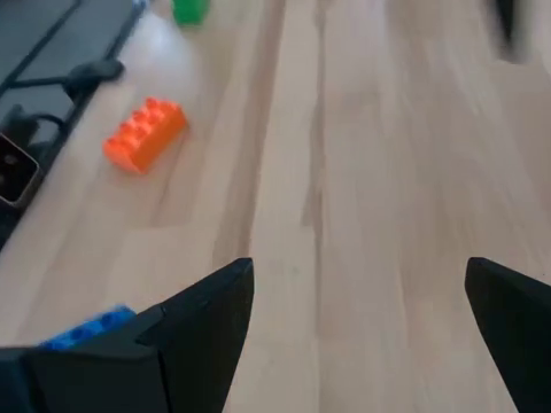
remaining gripper advance to the orange block at (145, 133)? In cm, please. Leave out the unit.
Answer: 19.3
Is the orange block at (145, 133) to your left, gripper-wise?
Answer: Yes.
